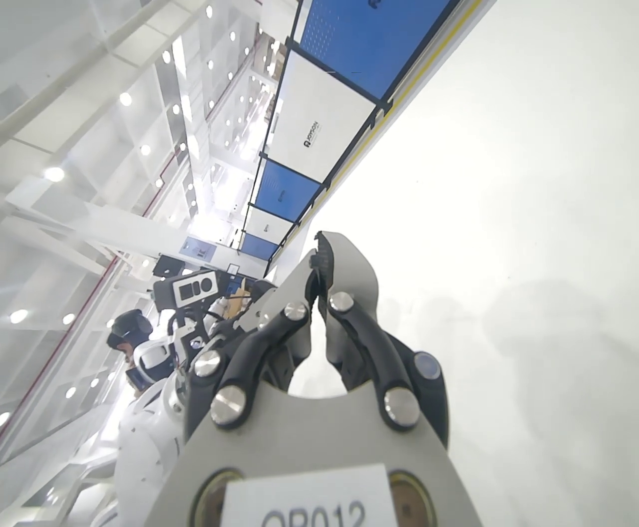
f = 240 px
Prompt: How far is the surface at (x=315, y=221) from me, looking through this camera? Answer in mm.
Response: 742 mm

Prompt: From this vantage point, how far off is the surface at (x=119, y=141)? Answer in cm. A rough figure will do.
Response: 499 cm

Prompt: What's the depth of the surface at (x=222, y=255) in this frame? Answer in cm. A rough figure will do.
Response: 537 cm

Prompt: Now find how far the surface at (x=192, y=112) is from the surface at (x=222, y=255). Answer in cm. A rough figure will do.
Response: 403 cm

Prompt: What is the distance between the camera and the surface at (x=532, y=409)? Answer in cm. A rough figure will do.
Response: 13 cm

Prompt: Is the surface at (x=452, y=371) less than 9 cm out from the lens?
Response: no

